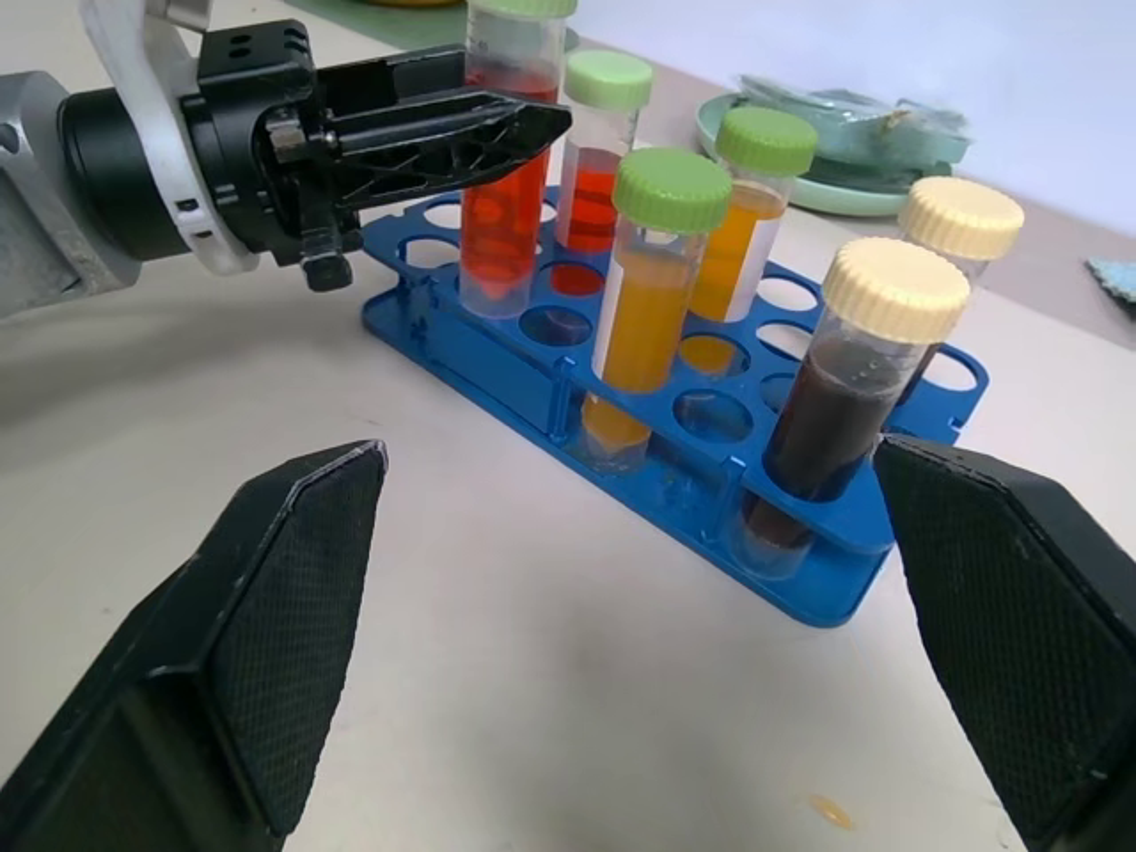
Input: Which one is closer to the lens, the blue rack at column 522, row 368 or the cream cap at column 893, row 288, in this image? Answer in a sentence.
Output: Measured from the camera, the closer of the blue rack at column 522, row 368 and the cream cap at column 893, row 288 is the cream cap.
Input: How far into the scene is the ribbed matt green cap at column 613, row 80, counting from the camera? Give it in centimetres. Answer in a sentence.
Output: Relative to the camera, the ribbed matt green cap at column 613, row 80 sits at a depth of 27.4 cm.
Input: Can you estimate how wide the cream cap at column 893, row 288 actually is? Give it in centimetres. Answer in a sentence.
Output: The estimated width of the cream cap at column 893, row 288 is 3.4 cm.
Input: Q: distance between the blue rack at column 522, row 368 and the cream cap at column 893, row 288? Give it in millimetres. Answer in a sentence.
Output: The direct distance between the blue rack at column 522, row 368 and the cream cap at column 893, row 288 works out to 142 mm.
